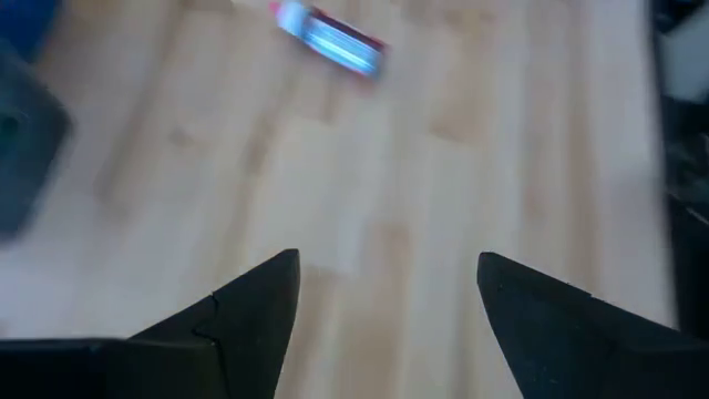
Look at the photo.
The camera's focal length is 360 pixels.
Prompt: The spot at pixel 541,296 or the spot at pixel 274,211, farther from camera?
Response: spot at pixel 274,211

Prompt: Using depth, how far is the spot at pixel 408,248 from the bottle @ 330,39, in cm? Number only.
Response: 20

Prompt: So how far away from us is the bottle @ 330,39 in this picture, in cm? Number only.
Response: 32

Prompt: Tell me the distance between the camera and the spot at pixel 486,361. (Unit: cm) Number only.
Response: 28

